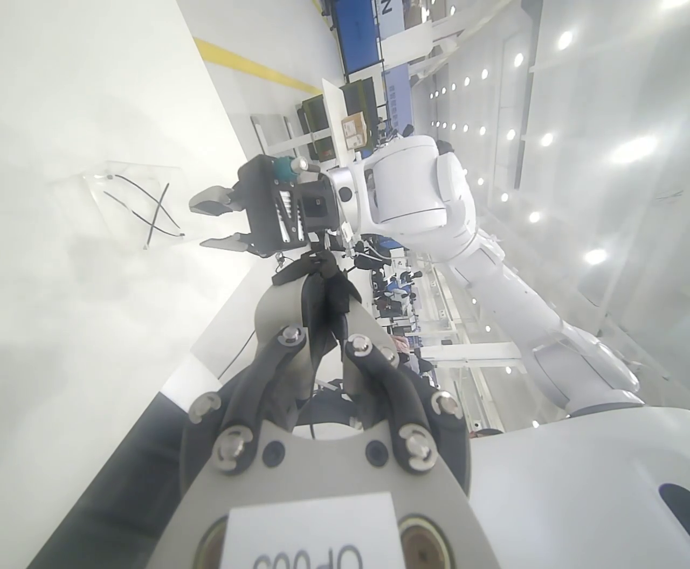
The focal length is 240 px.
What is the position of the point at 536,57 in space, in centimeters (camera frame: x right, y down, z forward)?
(340.4, -375.5, 400.9)

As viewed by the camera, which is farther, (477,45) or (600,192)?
(477,45)

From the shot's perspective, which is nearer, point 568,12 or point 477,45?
point 568,12

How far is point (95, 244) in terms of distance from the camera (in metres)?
0.25

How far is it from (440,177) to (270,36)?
306.6cm

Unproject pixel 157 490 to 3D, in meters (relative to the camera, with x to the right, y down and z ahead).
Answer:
(-0.388, 0.461, 0.535)

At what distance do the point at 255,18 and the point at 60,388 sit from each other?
119.23 inches

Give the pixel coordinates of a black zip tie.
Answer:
(157,215)

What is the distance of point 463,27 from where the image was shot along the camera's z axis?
464.7cm

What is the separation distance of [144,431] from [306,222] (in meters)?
0.65

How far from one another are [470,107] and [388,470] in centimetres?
737.6

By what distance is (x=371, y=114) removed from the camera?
8.493 ft

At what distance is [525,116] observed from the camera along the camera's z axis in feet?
14.39

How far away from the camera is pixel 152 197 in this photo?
313 millimetres

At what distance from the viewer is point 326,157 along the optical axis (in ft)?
9.77

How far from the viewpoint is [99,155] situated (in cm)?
26.2

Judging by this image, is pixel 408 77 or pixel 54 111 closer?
pixel 54 111

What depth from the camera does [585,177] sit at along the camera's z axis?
3640 millimetres
